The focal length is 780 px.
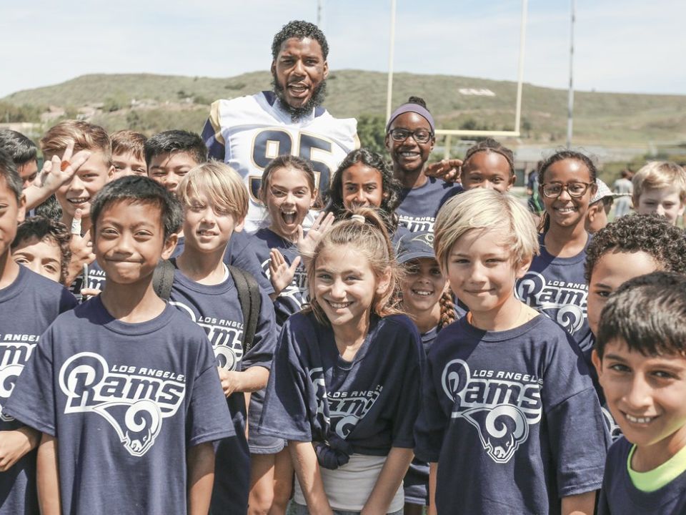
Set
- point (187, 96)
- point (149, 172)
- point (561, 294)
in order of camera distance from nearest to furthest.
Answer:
point (561, 294), point (149, 172), point (187, 96)

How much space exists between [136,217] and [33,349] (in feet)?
1.68

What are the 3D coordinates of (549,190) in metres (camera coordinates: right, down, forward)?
(0.93, -0.30, 3.52)

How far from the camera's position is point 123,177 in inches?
101

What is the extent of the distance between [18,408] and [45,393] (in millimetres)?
86

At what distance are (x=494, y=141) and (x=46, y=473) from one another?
3200mm

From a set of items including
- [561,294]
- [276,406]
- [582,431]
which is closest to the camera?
[582,431]

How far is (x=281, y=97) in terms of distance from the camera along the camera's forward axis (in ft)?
14.7

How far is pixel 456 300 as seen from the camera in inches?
139

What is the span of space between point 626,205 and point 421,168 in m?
20.0

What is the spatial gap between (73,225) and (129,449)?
5.59 feet

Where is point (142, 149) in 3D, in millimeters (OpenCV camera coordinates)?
(-1163, -624, 4487)

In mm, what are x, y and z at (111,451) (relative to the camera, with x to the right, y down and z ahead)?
(-693, 580, 2309)

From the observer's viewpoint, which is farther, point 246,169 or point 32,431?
point 246,169

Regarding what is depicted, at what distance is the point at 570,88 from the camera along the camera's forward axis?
42.4 metres

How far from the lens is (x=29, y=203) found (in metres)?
2.93

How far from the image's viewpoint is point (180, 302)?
2890 mm

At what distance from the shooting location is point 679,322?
5.76ft

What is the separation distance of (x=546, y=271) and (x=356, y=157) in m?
1.17

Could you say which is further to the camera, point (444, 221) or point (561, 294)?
point (561, 294)

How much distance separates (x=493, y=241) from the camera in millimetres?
2474

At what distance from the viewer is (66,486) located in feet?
7.53

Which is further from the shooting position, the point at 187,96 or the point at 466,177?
the point at 187,96
